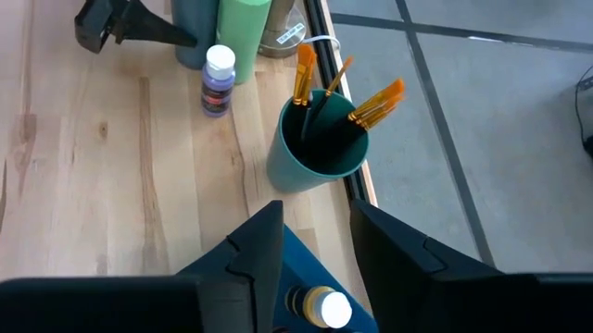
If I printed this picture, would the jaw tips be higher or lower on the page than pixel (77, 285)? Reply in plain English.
The jaw tips are higher in the picture.
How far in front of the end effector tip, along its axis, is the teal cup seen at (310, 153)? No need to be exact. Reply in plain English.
9 inches.
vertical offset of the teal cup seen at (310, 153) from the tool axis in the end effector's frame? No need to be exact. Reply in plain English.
The gripper should go 2 inches down.
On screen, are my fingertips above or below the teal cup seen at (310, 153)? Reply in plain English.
The fingertips appear below the teal cup seen at (310, 153) in the photo.
